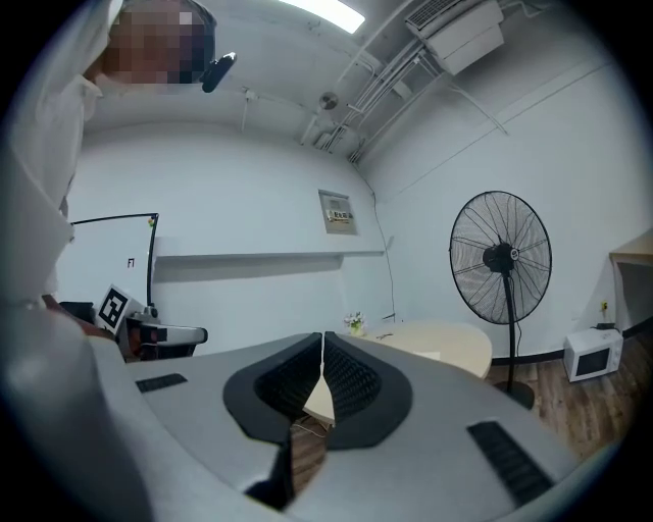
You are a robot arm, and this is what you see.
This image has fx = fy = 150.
How far back from the lens is the point at (431,311)? Reply in plain English.
It's about 1.53 m away.

How far back from the lens is the point at (265,268)? Reply in plain English.
It's about 1.29 m away.

How far back from the lens is the point at (321,397)? Reply in plain English.
It's about 0.40 m away.

How far back from the lens is the point at (353,297)? Reply in plain English.
It's about 1.58 m away.

How far back from the lens is the point at (350,123)? Reply in plain English.
It's about 1.72 m away.

How far back from the lens is the point at (342,246)? Reply in plain English.
It's about 1.63 m away.

How far back from the lens is the point at (295,224)? Reply in plain English.
Maybe 1.41 m.

